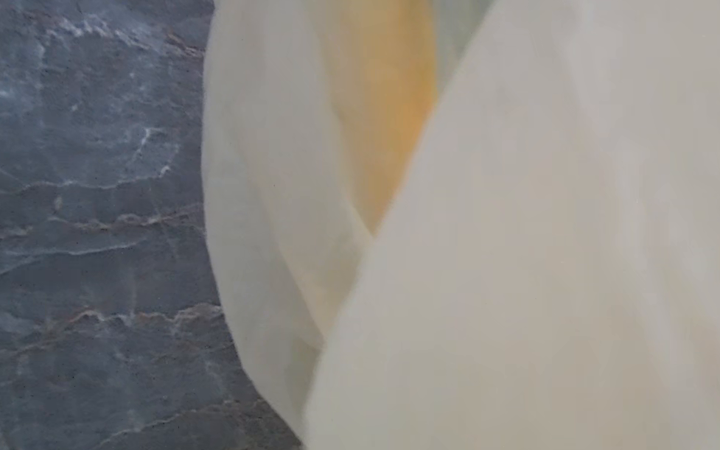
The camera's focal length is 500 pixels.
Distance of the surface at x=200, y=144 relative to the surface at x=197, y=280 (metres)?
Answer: 0.030 m
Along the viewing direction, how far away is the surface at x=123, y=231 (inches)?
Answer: 4.8 in
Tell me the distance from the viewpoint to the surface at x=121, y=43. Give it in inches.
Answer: 5.2 in
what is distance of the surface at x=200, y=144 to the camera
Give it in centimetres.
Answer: 13.1 cm
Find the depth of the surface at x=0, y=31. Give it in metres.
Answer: 0.128 m
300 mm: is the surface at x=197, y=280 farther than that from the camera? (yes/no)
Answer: no
